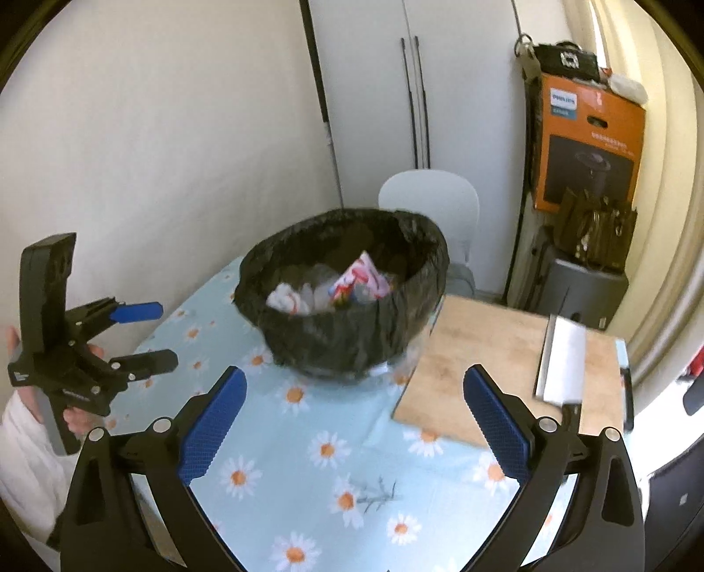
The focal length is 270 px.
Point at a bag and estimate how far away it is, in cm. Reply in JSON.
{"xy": [348, 340], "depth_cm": 25.7}
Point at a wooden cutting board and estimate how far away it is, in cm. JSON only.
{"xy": [473, 332], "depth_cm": 40.0}
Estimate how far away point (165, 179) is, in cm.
52.9
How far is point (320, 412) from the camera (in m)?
0.355
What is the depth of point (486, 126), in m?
0.922
